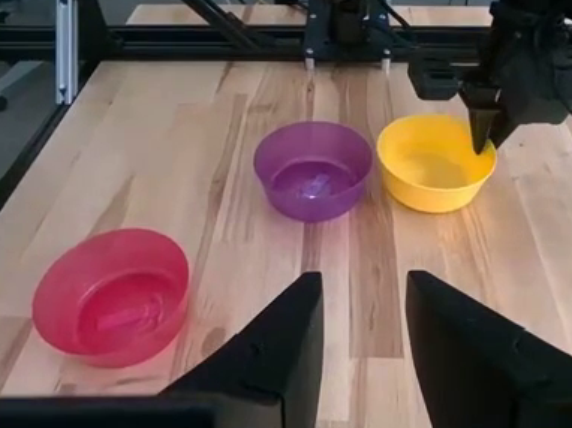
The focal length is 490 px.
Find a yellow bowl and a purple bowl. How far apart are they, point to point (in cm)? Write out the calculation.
Yellow bowl: pixel (437, 172), depth ≈ 52.5 cm
Purple bowl: pixel (313, 154), depth ≈ 54.0 cm
Offset across the image ≈ 13.6 cm
Depth offset = 54.0 - 52.5 = 1.5 cm
Straight-line distance = √(offset across the image² + depth offset²) = √(13.6² + 1.5²) = 13.7 cm
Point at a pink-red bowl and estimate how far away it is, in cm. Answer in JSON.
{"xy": [111, 289], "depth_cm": 42.7}
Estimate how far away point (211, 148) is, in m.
0.563
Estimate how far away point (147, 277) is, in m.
0.436
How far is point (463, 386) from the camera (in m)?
0.074
